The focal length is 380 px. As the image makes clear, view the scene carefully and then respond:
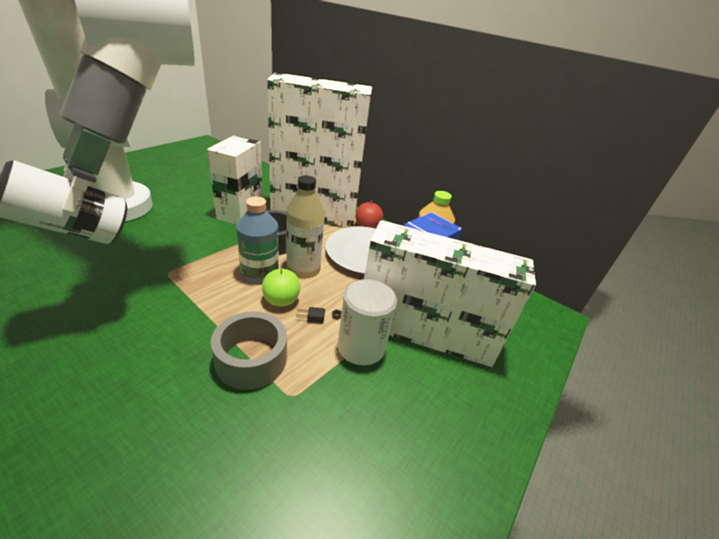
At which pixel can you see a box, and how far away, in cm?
(449, 290), 52.6 cm

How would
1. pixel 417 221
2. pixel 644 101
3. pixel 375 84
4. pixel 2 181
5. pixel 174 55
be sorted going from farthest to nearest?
pixel 375 84, pixel 644 101, pixel 417 221, pixel 174 55, pixel 2 181

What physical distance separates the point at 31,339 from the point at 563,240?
1082mm

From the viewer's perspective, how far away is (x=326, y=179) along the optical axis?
78.4 cm

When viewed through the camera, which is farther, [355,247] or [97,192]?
[355,247]

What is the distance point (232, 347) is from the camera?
555 mm

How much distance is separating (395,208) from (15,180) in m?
0.970

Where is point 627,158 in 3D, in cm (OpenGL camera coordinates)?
(57.4, 23.8, -80.7)

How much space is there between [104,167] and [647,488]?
6.573 ft

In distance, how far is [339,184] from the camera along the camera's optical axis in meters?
0.789

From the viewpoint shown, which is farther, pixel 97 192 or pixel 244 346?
pixel 244 346

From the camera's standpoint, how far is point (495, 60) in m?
0.878

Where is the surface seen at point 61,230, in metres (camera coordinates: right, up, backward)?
(-0.362, 0.048, -0.458)

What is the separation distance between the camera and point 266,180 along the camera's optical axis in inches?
39.25

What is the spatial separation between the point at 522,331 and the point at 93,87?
701 millimetres

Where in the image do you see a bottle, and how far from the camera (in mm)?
(257, 242), 613 mm

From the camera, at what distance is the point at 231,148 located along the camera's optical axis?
0.740m

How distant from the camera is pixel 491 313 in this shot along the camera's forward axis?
527mm

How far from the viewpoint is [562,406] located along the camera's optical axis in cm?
166.8
